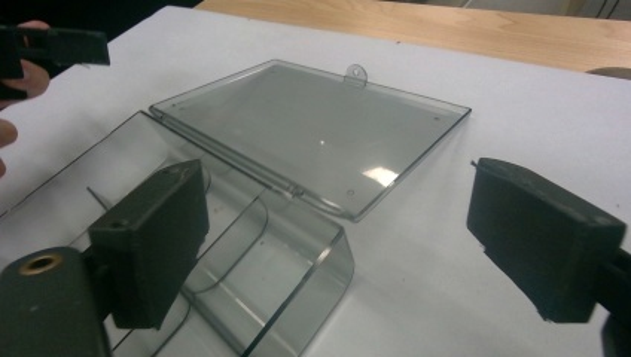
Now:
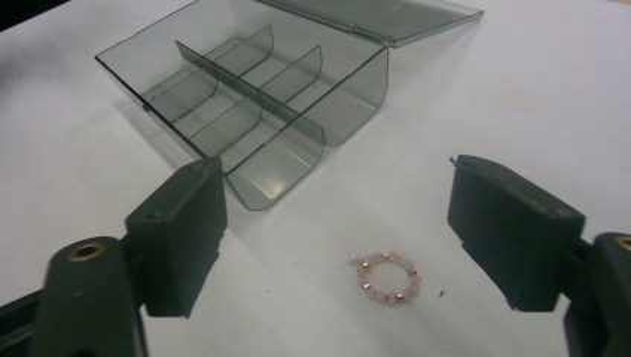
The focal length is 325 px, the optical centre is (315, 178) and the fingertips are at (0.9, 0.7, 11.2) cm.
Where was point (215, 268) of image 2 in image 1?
out of view
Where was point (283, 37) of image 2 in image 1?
[218, 173]
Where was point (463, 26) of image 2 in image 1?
[448, 138]
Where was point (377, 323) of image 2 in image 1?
out of view
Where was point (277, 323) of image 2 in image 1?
out of view
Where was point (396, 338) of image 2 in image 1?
out of view
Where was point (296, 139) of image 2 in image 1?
out of view
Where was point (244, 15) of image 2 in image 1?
[173, 142]
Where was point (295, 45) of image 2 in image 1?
[234, 184]
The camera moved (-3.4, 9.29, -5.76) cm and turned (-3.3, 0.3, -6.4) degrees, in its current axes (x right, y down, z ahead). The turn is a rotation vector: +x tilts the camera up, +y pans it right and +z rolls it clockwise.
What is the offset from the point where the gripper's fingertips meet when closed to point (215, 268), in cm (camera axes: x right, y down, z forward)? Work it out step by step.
Same point in image 1: out of view, so can't triangulate
Depth ≈ 17.1 cm
Right of the camera = (x − centre x) × depth ÷ focal length = (215 − 315) × 17.1 ÷ 325 = -5.3 cm
Down from the camera = (y − centre y) × depth ÷ focal length = (268 − 178) × 17.1 ÷ 325 = 4.7 cm
From the fingertips = (right, down, depth) − fingertips = (-5.3, 4.7, 17.1) − (0.9, 0.7, 11.2) = (-6.2, 4.0, 5.9) cm
Between the fingers? no
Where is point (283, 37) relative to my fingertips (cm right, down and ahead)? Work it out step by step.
Same point in image 1: (218, 173)
Lens distortion: small
Without the rotation = (218, 173) rotated by (3.3, -0.3, 6.4) degrees = (218, 143)
Disparity in y = 143 − 37 = 106 px
Pixels from centre = 143 − 178 = -35 px
Depth = (focal length × move down − pixels from centre × move ahead) ÷ disparity = (325 × 9.29 − (-35) × (-5.76)) ÷ 106 = (3019.25 − 201.6) ÷ 106 = 2817.65 ÷ 106 = 26.6 cm
Right of the camera = (x − centre x) × depth ÷ focal length = (283 − 315) × 26.6 ÷ 325 = -2.6 cm
Down from the camera = (y − centre y) × depth ÷ focal length = (37 − 178) × 26.6 ÷ 325 = -11.5 cm
From the fingertips = (right, down, depth) − fingertips = (-2.6, -11.5, 26.6) − (0.9, 0.7, 11.2) = (-3.5, -12.2, 15.4) cm
Between the fingers? no
